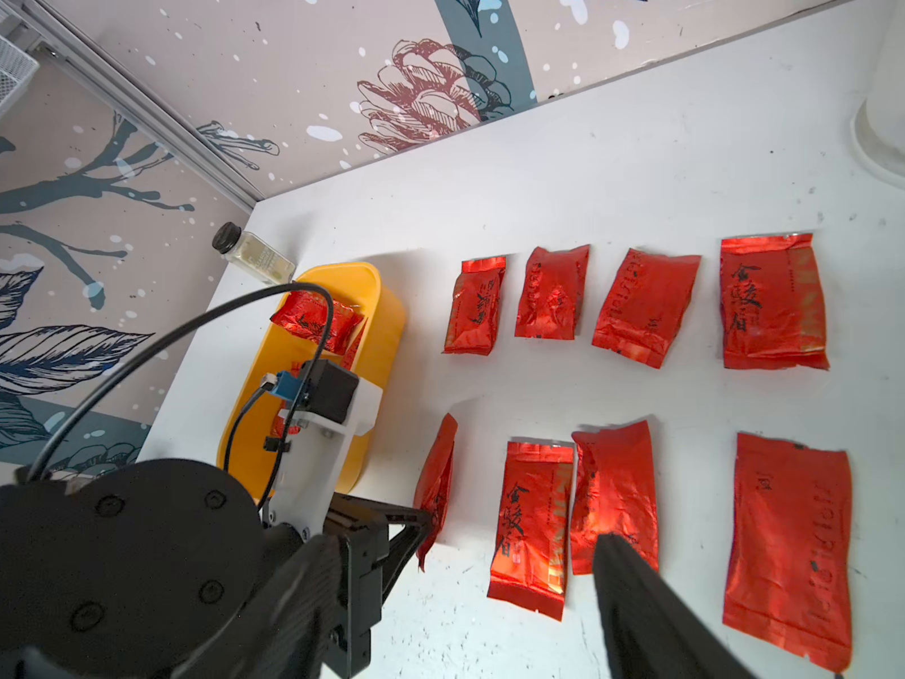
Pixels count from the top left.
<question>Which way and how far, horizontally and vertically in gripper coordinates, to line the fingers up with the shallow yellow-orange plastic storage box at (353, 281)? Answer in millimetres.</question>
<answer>The alignment correction needed for the shallow yellow-orange plastic storage box at (353, 281) in the gripper frame is 132 millimetres to the left and 60 millimetres down.</answer>
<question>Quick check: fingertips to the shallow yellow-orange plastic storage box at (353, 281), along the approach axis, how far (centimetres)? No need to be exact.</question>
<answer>Along where the gripper points, the separation between its tips and the shallow yellow-orange plastic storage box at (353, 281) is 37 centimetres.</answer>
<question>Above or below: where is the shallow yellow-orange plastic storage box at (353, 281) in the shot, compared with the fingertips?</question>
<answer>The shallow yellow-orange plastic storage box at (353, 281) appears above the fingertips in the shot.</answer>
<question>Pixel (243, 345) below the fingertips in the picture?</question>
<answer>No.</answer>
